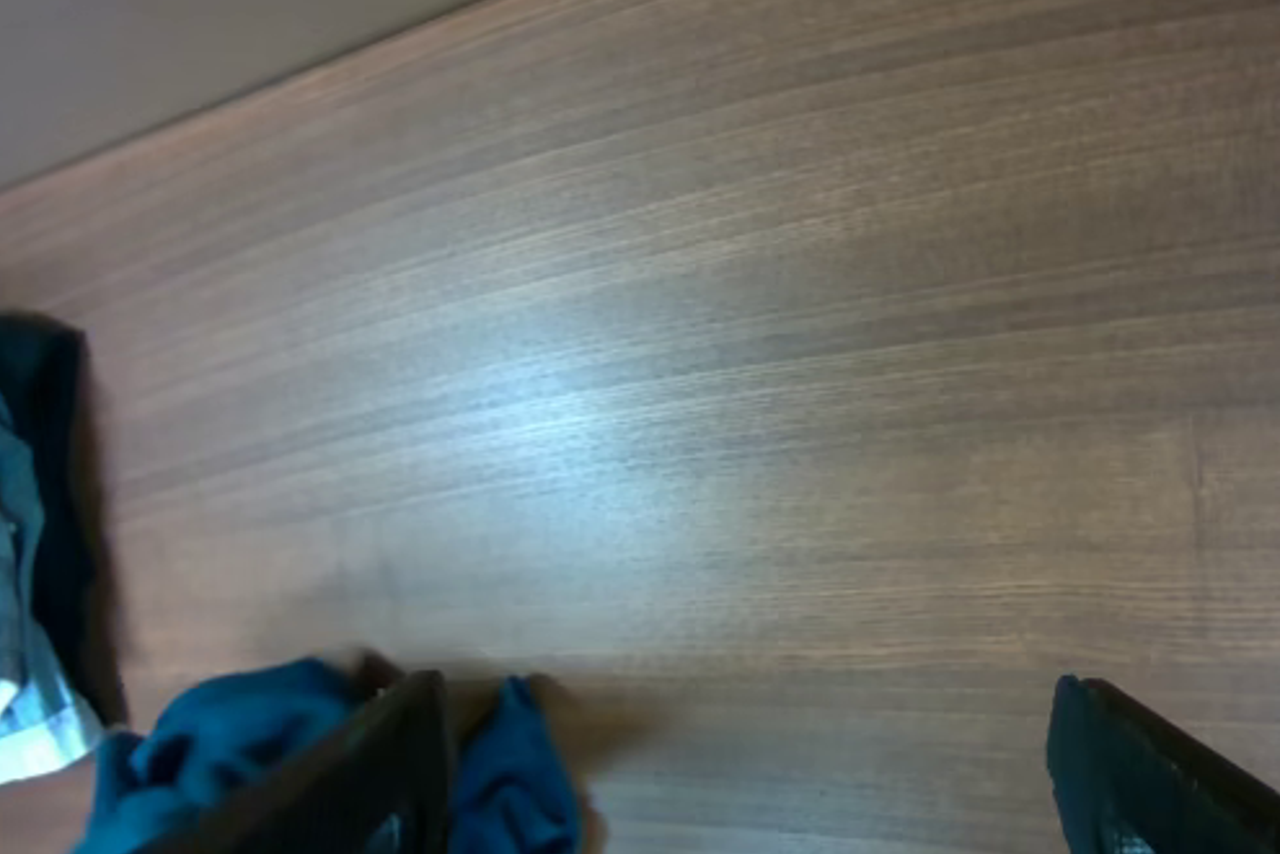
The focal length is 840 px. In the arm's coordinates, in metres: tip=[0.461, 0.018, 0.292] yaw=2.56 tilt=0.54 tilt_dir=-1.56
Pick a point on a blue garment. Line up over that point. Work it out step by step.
Blue garment: pixel (523, 788)
Spot straight below the gripper: (982, 491)
Offset right in the image ~ -0.235 m
Offset up in the image ~ -0.163 m
Image right, in the arm's axes = (cos(yaw), sin(yaw)) = (cos(2.56), sin(2.56)) = (-0.836, 0.549)
Image up, in the arm's axes = (-sin(yaw), cos(yaw)) = (-0.549, -0.836)
Move = offset right * image right + offset up * image up = -0.235 * (-0.836, 0.549) + (-0.163) * (-0.549, -0.836) = (0.286, 0.007) m
Target = tip + move = (0.461, 0.018) + (0.286, 0.007) = (0.747, 0.025) m
Distance to move = sqrt(0.286**2 + 0.007**2) = 0.286 m
Lined up to begin with (within 0.02 m)? 0.286 >= 0.02, so no
